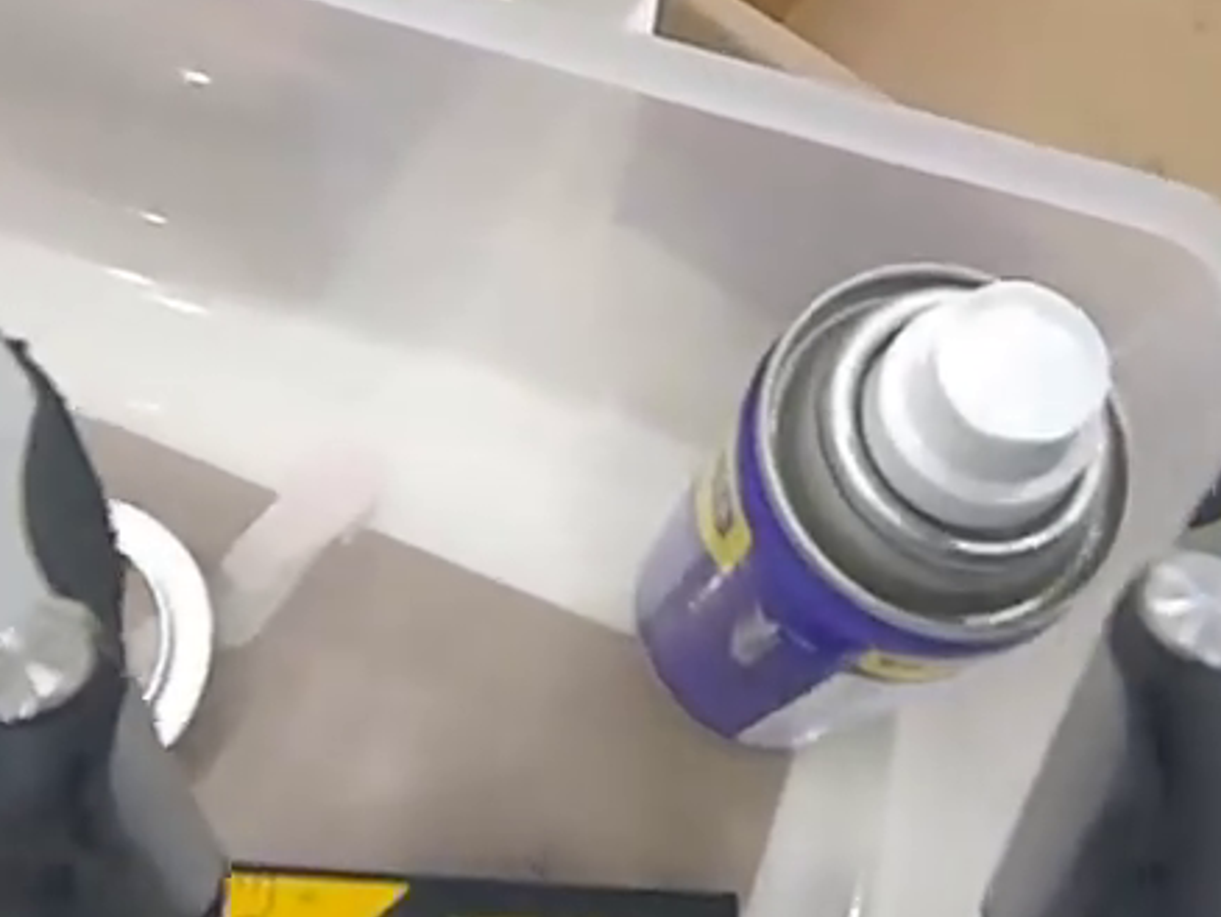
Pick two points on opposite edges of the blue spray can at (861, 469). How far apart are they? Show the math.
True size ≈ 4.1 cm
Opposite edges: (794, 319), (952, 673)
Size in the image = sqrt((952 - 794)^2 + (673 - 319)^2) = 388 px
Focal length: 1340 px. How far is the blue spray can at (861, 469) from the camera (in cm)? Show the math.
Depth = focal length * true size / size in the image = 1340 * 4.1 / 388 = 14.2 cm
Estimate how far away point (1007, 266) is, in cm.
16.5
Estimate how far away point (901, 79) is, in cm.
28.2
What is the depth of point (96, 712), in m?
0.08
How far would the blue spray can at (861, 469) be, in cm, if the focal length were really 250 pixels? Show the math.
Depth = focal length * true size / size in the image = 250 * 4.1 / 388 = 2.6 cm
